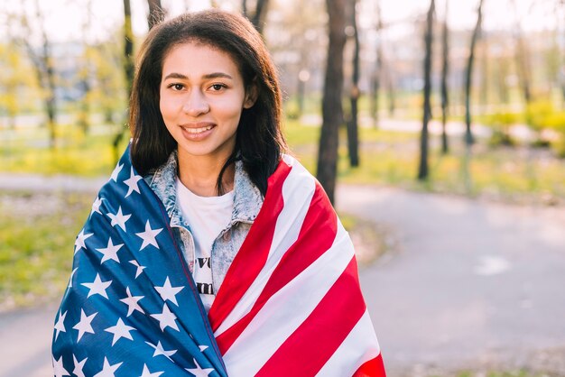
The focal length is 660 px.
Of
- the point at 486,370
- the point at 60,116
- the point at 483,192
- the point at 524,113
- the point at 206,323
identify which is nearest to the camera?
the point at 206,323

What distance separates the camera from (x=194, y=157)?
2369 mm

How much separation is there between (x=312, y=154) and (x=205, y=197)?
2268 cm

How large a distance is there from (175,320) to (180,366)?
0.47 ft

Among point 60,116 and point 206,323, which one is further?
point 60,116

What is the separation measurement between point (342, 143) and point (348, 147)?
23.6 ft

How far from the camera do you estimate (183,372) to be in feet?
6.72

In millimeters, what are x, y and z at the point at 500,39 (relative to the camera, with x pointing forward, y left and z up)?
(35406, -11726, 8036)

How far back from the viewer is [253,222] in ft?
7.28

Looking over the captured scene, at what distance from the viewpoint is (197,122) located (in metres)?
2.22

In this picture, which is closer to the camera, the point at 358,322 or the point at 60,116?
the point at 358,322

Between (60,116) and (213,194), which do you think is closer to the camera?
(213,194)

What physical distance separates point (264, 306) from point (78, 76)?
12248 millimetres

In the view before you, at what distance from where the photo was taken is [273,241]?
7.24 ft

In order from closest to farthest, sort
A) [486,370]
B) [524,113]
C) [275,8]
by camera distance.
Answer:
[486,370]
[524,113]
[275,8]

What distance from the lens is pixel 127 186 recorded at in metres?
2.36

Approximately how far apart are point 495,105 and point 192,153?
96.8ft

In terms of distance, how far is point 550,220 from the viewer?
472 inches

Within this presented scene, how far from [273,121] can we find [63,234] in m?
9.44

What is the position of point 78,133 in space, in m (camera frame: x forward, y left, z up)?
(14.26, 4.41, 1.20)

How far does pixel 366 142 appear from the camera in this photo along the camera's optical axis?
94.9 feet

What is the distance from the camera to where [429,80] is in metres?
16.7

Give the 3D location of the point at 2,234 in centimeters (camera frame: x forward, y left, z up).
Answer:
(1104, 470, -76)
